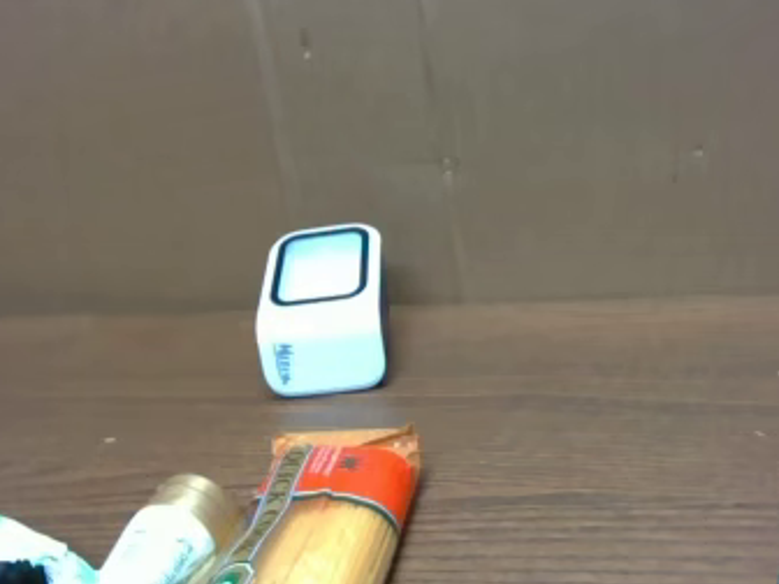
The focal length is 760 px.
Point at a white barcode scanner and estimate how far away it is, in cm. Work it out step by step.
Pixel: (321, 311)
Endpoints: (259, 315), (384, 305)
Size in the image = sqrt((384 - 259)**2 + (315 - 305)**2) = 125 px
Physical size ~ 9.0 cm
Depth = focal length * physical size / size in the image = 760 * 9.0 / 125 = 54.7 cm
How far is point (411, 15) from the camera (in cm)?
57.3
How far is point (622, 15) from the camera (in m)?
0.530
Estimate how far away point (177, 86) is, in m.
0.662
